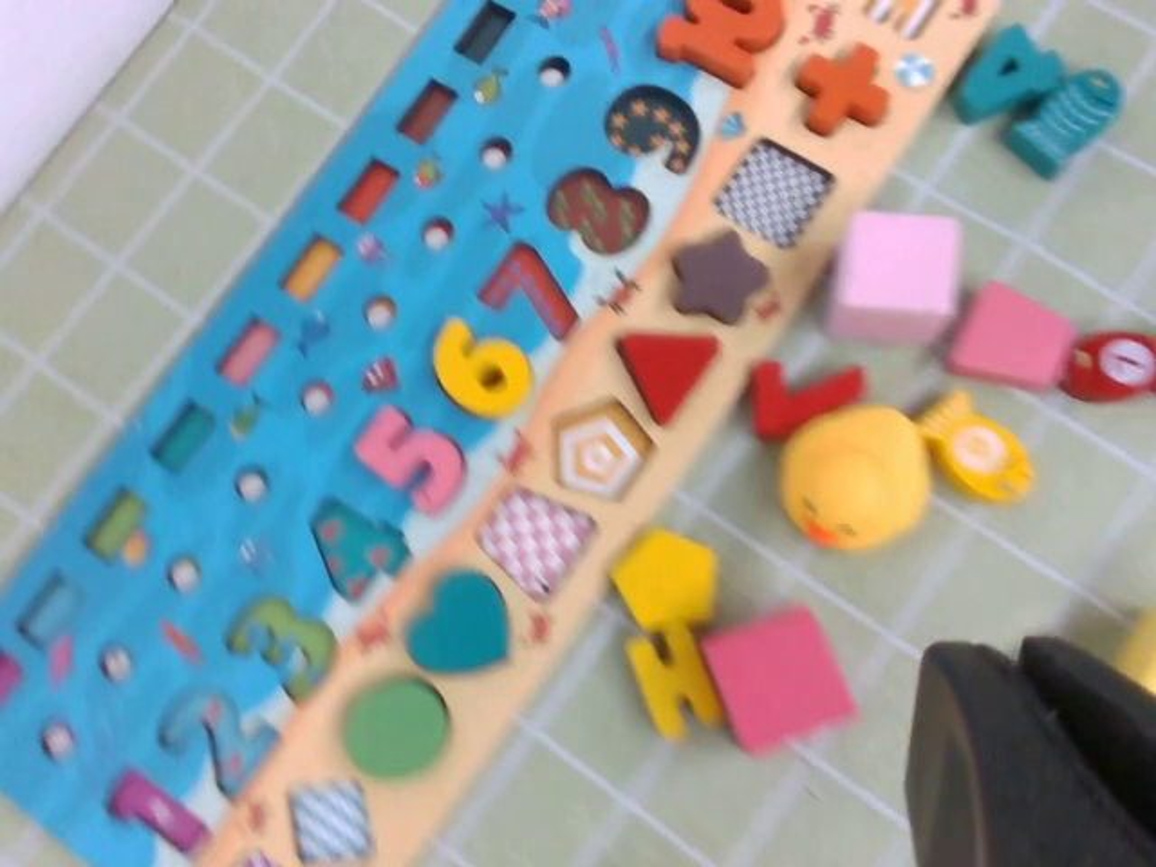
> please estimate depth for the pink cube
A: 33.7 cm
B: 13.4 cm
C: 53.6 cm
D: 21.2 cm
A
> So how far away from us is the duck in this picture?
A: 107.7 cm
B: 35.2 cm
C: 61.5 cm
B
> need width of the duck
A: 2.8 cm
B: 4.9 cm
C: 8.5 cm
B
